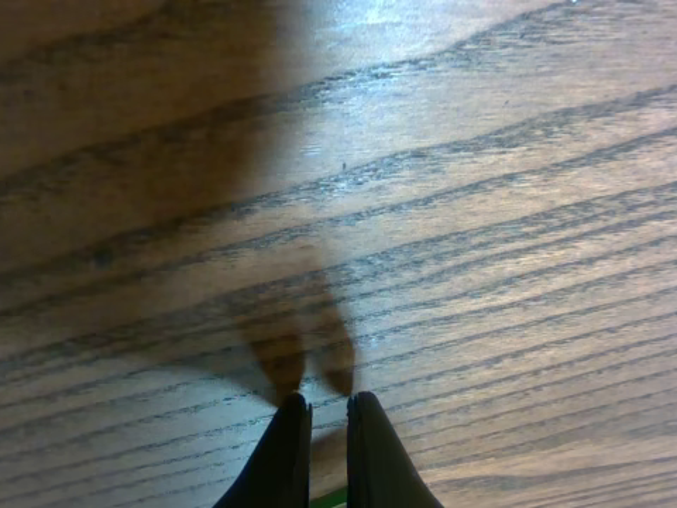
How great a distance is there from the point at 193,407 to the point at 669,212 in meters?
0.109

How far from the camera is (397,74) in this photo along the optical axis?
0.074 metres

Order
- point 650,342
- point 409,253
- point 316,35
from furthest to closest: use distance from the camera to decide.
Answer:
point 650,342 → point 409,253 → point 316,35

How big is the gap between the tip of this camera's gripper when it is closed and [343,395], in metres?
0.009

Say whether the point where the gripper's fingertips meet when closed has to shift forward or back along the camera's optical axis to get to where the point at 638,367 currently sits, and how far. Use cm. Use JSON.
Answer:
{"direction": "forward", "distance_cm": 2.6}

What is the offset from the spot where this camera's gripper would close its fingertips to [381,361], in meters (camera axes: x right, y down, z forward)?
(0.013, -0.010, 0.005)

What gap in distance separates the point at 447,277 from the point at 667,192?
5.0cm

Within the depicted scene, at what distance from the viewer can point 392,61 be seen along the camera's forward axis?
7.2 cm

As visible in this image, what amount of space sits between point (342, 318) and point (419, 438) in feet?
0.145

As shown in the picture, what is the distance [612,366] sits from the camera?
0.389ft

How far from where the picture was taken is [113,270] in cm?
7.7

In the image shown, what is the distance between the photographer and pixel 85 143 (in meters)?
0.067

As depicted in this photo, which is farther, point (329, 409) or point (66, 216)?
point (329, 409)

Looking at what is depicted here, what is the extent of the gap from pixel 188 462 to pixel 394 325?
0.182ft

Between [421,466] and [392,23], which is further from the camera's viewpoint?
[421,466]

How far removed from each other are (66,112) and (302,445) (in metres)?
0.063

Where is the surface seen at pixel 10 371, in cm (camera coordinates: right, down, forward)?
(-6.0, 2.2, 8.1)

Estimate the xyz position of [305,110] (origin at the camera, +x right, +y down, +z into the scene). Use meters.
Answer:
(-0.005, -0.023, 0.073)

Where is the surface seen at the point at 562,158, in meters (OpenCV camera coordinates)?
(0.042, -0.018, 0.087)

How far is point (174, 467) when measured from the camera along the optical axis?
3.97 inches

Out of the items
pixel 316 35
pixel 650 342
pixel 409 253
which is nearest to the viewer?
pixel 316 35

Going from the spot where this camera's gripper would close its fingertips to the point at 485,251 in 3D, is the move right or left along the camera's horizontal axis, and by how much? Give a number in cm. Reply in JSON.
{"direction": "right", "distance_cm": 3.4}

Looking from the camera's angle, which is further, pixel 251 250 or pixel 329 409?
pixel 329 409

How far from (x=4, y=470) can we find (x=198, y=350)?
49 millimetres

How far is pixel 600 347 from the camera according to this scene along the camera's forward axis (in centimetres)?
11.4

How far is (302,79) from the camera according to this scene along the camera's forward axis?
0.071 m

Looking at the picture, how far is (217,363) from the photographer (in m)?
0.091
